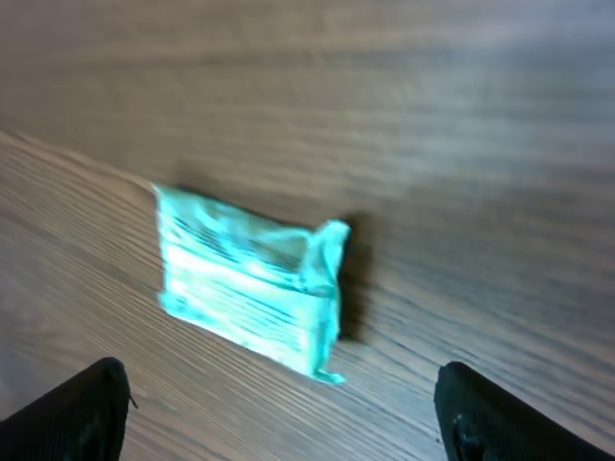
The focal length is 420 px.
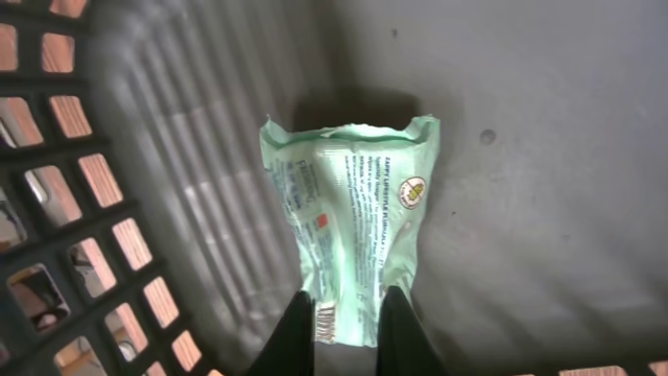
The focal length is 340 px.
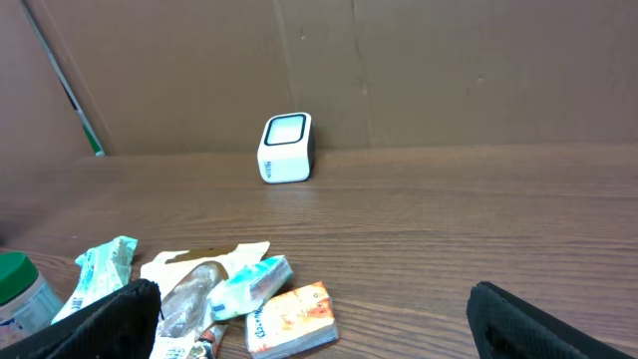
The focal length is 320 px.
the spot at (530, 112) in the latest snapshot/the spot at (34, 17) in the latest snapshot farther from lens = the spot at (34, 17) in the latest snapshot
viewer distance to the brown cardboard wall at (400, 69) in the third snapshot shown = 55 cm
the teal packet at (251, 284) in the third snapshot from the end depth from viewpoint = 20 cm
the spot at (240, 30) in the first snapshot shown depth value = 20 cm
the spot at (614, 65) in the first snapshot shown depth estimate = 14 cm
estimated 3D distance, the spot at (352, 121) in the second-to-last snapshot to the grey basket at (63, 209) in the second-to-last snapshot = 13 cm
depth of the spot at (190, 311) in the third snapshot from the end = 23 cm
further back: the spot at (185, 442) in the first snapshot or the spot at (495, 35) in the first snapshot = the spot at (185, 442) in the first snapshot
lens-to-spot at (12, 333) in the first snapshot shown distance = 40 cm
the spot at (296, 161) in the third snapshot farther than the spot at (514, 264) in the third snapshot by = 23 cm
